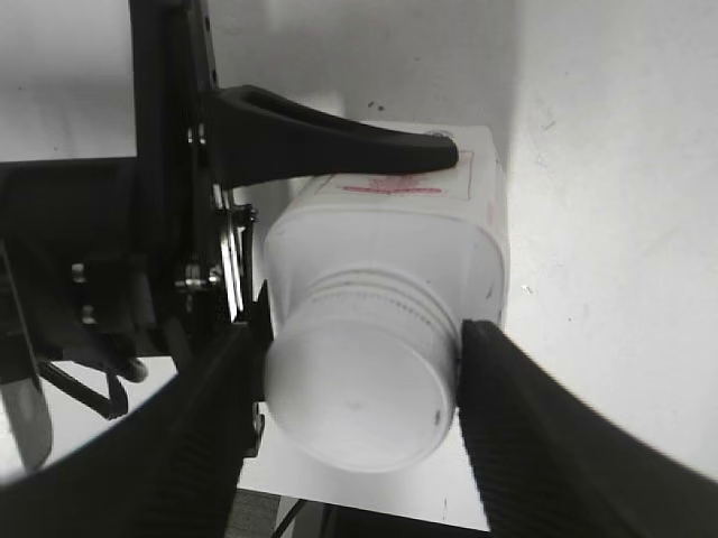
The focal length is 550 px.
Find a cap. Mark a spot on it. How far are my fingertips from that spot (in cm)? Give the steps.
Where the fingertips would meet: at (356, 363), depth ≈ 12.1 cm
Cap: at (365, 387), depth ≈ 10.9 cm
Ahead = object depth - fingertip depth = 10.9 - 12.1 = -1.2 cm
Right of the fingertips ≈ 0.2 cm
Down from the fingertips ≈ 0.2 cm
Total distance = sqrt(ahead^2 + right^2 + down^2) = sqrt((-1.2)^2 + 0.2^2 + 0.2^2) = 1.2 cm
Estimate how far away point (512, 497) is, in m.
0.09
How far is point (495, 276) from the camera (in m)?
0.13
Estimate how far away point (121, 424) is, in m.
0.08
